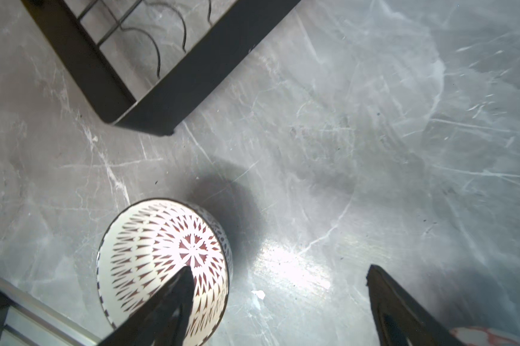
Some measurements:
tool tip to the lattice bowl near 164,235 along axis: 0.086 meters
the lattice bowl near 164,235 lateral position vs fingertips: Left: 0.112 meters
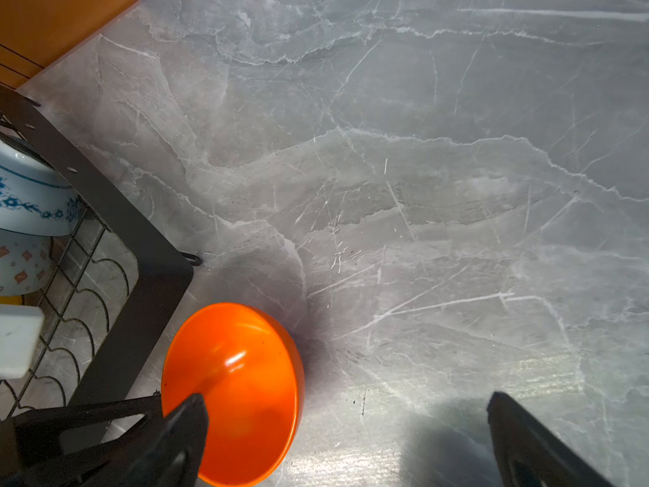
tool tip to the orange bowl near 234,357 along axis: 0.111 meters
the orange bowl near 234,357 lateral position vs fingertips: Left: 0.091 meters
